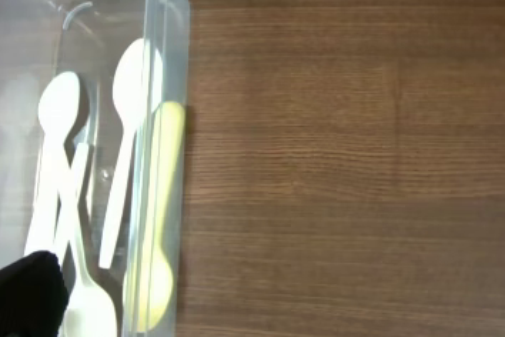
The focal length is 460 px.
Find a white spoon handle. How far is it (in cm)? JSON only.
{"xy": [109, 216], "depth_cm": 33.9}
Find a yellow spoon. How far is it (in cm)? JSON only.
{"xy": [153, 284], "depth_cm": 31.5}
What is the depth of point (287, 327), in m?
0.315
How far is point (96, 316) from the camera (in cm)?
31.8
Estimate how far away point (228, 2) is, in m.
0.371
